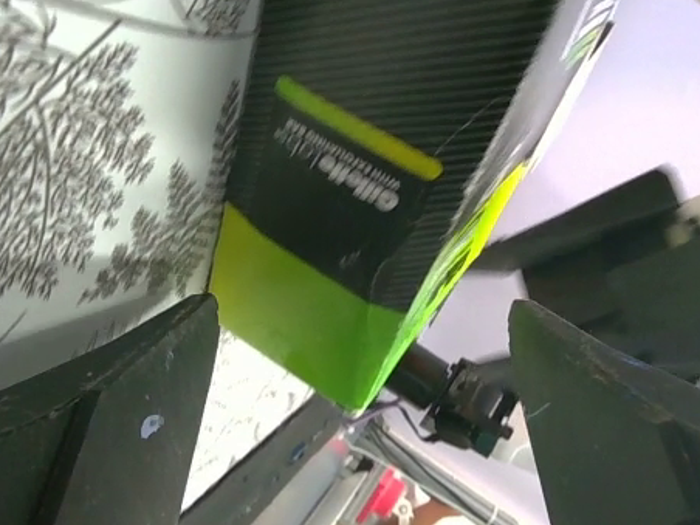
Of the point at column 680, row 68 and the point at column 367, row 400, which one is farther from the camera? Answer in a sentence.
Of the pair the point at column 367, row 400 and the point at column 680, row 68, the one farther out is the point at column 680, row 68.

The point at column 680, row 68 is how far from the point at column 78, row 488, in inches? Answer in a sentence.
The distance of the point at column 78, row 488 from the point at column 680, row 68 is about 34.4 in.

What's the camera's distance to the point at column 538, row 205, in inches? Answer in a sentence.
The camera's distance to the point at column 538, row 205 comes out to 34.0 in.

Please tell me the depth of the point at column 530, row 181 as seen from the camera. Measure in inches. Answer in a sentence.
The camera is separated from the point at column 530, row 181 by 33.9 in.

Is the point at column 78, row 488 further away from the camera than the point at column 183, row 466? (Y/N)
N

